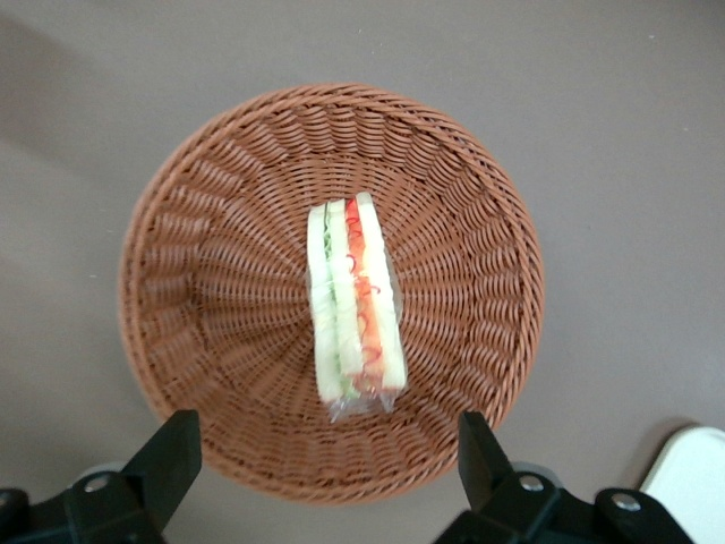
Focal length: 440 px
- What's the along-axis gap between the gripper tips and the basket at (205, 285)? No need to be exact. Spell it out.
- Eighteen centimetres
